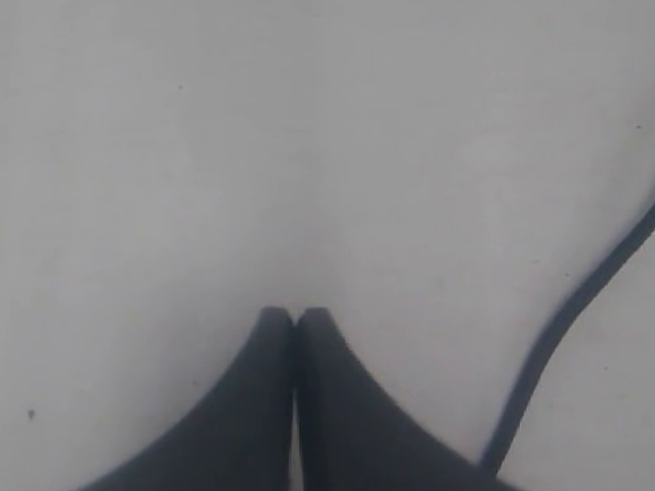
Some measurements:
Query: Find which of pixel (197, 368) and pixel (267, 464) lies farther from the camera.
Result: pixel (197, 368)
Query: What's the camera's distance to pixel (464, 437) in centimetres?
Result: 26.3
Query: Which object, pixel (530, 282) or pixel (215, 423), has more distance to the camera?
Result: pixel (530, 282)
